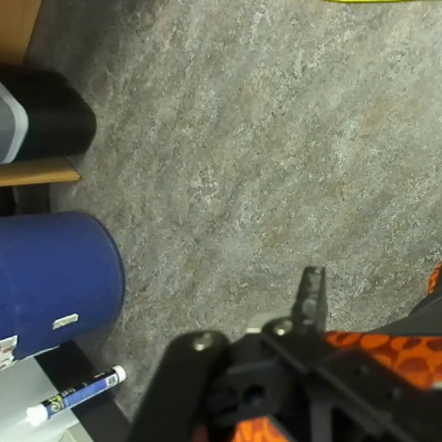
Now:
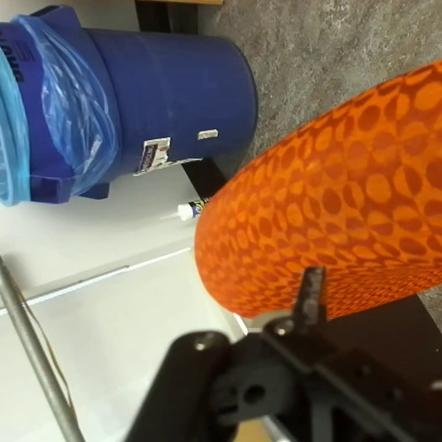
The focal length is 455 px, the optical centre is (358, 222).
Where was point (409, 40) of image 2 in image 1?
[280, 214]
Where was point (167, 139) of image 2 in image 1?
[13, 338]
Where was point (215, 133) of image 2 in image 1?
[75, 317]
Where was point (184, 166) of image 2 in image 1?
[37, 358]
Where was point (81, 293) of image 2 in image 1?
out of view
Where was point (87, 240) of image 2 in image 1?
out of view
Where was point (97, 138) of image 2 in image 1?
out of view
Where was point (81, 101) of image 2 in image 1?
out of view
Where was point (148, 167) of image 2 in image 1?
out of view
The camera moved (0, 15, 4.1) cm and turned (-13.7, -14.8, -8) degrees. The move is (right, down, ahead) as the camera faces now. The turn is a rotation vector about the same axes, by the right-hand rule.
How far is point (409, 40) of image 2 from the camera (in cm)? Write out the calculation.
In image 1: (280, 214)
Lens distortion: small
With the camera's turn undone = (280, 214) rotated by (13.7, 14.8, 8) degrees = (408, 100)
Parallax in y = 100 − 40 = 60 px
Pixels from centre = 100 − 222 = -122 px
Depth = (focal length × move down − pixels from centre × move ahead) / parallax = (455 × 15 − (-122) × 4.1) / 60 = (6825 − (-500.2)) / 60 = 7325.2 / 60 = 122.1 cm
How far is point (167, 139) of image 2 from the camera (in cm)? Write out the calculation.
In image 1: (13, 338)
Lens distortion: small
With the camera's turn undone = (13, 338) rotated by (13.7, 14.8, 8) degrees = (172, 185)
Parallax in y = 185 − 139 = 46 px
Pixels from centre = 185 − 222 = -37 px
Depth = (focal length × move down − pixels from centre × move ahead) / parallax = (455 × 15 − (-37) × 4.1) / 46 = (6825 − (-151.7)) / 46 = 6976.7 / 46 = 151.7 cm
